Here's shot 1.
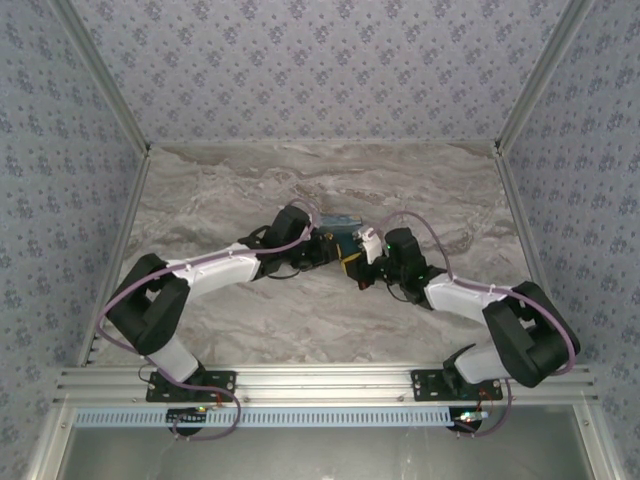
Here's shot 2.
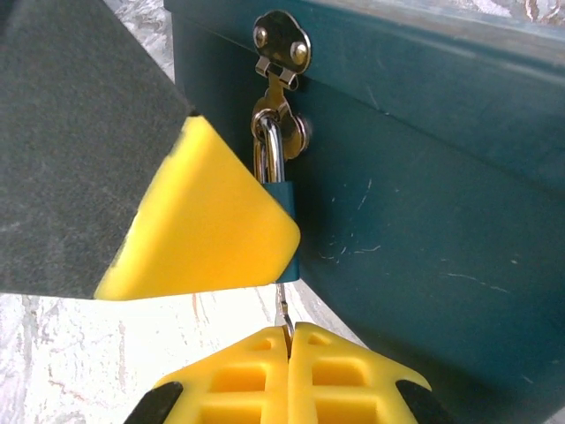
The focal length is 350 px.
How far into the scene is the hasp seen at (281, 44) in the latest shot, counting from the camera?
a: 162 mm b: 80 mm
b
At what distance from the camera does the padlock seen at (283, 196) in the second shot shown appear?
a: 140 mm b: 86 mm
b
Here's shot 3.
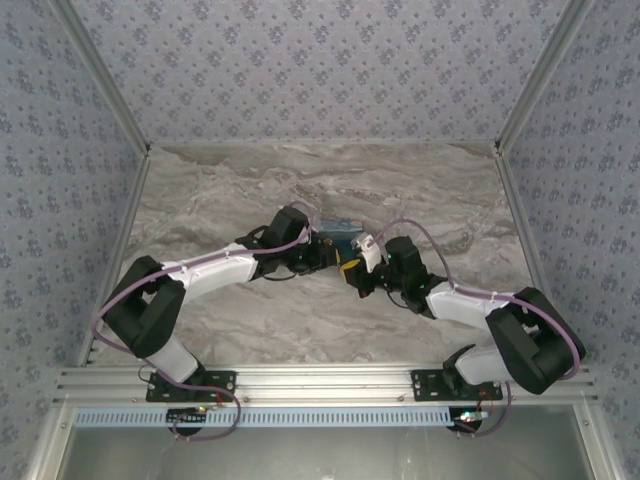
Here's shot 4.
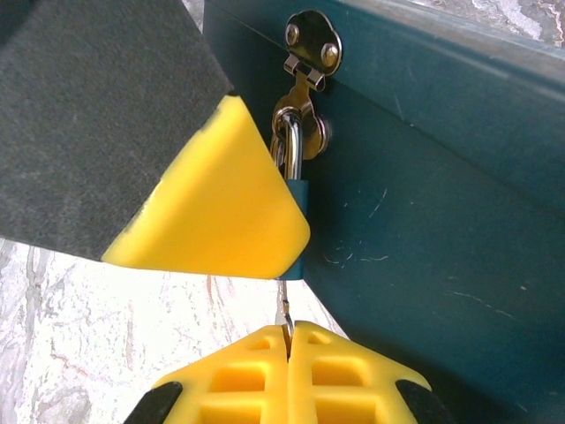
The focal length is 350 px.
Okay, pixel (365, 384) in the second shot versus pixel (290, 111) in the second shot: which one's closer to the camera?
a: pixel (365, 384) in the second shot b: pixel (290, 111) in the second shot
a
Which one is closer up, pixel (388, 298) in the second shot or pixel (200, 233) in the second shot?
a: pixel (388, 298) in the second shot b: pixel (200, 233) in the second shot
b
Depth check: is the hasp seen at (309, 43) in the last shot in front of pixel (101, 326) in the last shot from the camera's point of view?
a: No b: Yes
b
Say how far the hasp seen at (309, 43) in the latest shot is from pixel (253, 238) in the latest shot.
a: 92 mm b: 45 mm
b
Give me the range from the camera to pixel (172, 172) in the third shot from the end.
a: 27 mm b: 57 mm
b
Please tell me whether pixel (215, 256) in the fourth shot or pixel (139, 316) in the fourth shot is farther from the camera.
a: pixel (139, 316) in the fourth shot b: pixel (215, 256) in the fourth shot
a
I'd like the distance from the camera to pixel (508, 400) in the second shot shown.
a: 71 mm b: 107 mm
a
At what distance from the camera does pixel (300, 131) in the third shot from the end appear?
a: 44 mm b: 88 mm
b
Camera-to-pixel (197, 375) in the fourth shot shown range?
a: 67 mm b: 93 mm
a
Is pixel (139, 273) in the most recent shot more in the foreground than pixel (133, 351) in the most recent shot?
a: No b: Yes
a
